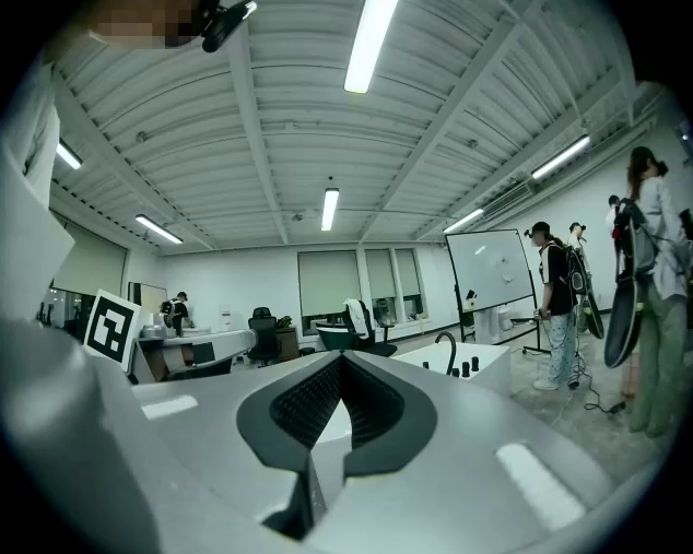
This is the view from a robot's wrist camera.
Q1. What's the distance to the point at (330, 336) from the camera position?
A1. 3.02m

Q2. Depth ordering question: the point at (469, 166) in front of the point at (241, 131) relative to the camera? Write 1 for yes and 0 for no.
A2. 0

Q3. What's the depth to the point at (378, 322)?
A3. 4.09m

